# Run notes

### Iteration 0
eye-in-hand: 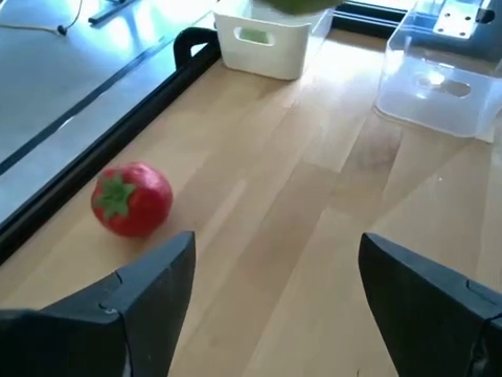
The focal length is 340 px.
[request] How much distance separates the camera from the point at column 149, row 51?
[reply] 218.4 centimetres.
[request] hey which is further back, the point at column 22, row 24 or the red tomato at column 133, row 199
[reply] The point at column 22, row 24.
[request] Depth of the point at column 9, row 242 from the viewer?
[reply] 30.6 centimetres.

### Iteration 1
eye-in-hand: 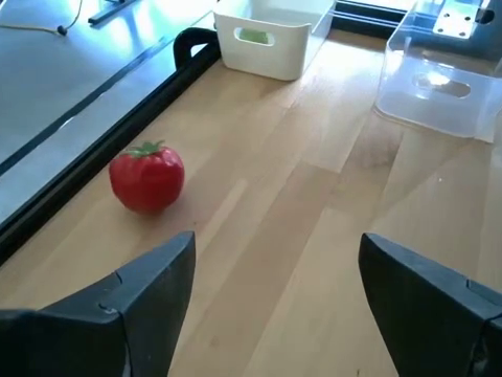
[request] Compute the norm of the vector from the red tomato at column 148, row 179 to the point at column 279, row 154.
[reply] 15.8 centimetres.
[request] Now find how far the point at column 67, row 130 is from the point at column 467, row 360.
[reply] 192.7 centimetres.
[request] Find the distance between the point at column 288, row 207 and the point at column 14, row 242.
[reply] 26.5 centimetres.
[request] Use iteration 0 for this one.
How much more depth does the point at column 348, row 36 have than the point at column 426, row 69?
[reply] 19.2 centimetres.

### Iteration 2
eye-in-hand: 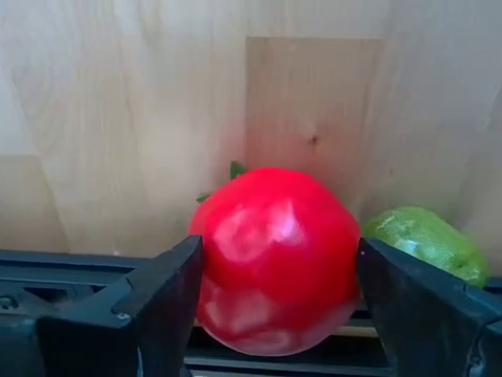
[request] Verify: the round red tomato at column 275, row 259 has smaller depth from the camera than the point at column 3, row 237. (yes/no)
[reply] Yes.
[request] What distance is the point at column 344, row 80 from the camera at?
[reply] 13.6 centimetres.

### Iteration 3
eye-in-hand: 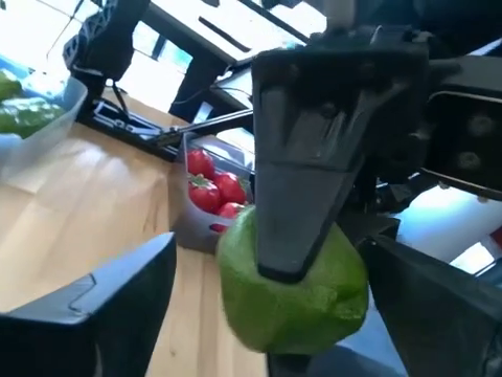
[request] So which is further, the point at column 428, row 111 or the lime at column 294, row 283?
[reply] The point at column 428, row 111.
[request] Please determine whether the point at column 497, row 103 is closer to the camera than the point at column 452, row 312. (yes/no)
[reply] No.
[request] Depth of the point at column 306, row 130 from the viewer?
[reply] 10.8 centimetres.
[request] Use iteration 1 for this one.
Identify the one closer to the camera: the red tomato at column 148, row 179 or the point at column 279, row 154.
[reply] The red tomato at column 148, row 179.
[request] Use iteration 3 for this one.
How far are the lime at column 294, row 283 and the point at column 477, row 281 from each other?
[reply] 4.0 centimetres.
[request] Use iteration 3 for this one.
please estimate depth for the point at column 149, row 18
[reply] 80.3 centimetres.
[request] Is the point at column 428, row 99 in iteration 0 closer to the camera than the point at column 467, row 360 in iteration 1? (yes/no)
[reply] No.
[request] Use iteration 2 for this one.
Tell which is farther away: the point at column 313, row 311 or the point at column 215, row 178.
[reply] The point at column 215, row 178.
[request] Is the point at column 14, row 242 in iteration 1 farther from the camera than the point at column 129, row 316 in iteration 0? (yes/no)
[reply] Yes.
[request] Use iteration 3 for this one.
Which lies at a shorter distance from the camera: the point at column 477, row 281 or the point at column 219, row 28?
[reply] The point at column 477, row 281.
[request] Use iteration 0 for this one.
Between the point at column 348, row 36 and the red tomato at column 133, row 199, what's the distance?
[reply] 45.0 centimetres.
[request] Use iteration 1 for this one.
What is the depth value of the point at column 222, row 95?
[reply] 46.1 centimetres.
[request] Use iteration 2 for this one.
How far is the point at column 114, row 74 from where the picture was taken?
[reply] 13.6 centimetres.
